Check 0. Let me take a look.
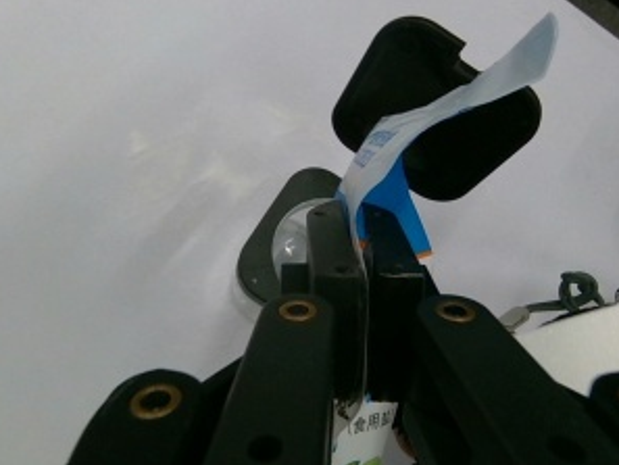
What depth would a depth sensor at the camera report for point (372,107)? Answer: 20.2 cm
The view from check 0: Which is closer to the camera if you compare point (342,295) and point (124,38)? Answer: point (342,295)
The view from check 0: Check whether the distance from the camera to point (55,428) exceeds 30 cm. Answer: no
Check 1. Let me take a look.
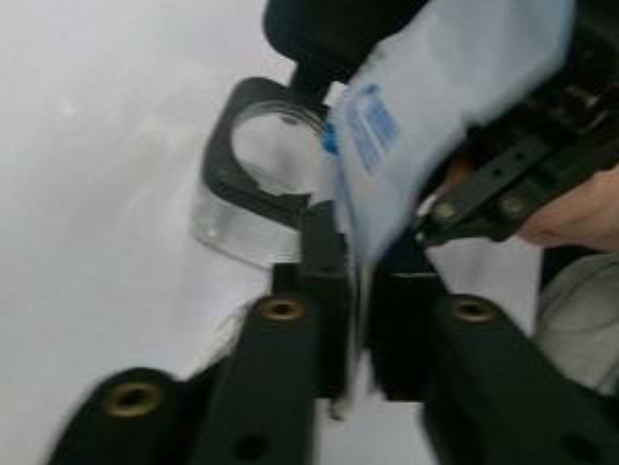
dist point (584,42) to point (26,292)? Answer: 27.0 cm
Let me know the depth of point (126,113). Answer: 30.2 cm
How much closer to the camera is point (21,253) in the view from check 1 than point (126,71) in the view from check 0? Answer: 6.0 cm
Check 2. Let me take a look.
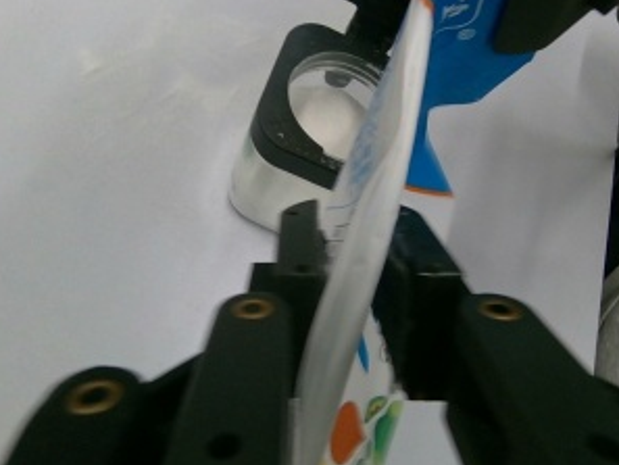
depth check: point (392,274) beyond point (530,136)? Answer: no
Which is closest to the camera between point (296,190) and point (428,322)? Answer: point (428,322)
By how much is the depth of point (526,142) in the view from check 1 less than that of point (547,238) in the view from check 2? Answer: 16.0 cm
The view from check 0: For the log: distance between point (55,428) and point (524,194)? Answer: 35.0 cm
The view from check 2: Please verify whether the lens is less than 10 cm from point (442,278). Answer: yes
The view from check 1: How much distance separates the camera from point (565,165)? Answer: 15.1 cm
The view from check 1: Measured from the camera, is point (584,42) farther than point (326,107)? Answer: no
